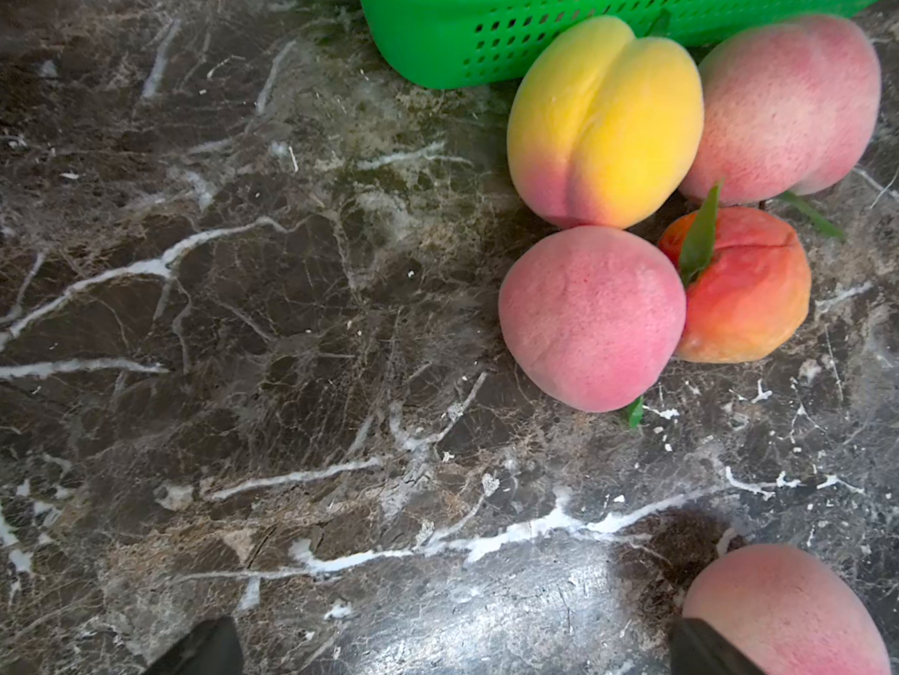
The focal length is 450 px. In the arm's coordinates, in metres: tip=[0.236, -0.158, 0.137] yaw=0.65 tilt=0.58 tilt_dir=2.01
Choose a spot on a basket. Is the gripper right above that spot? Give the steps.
Basket: at (453, 36)
Where the gripper would land: (416, 520)
Error right in the picture ≈ 0.012 m
Error up in the picture ≈ 0.198 m
Picture right, in the arm's axes = (cos(yaw), sin(yaw)) = (cos(0.65), sin(0.65)) = (0.796, 0.605)
Picture up, in the arm's axes = (-sin(yaw), cos(yaw)) = (-0.605, 0.796)
Move = error right × picture right + error up × picture up = 0.012 × (0.796, 0.605) + 0.198 × (-0.605, 0.796) = (-0.110, 0.165) m
New position = tip + move = (0.236, -0.158) + (-0.110, 0.165) = (0.126, 0.007) m
Length of the move = √((-0.110)² + 0.165²) = 0.198 m
Lined up (within 0.02 m)? 0.198 ≥ 0.02, so no
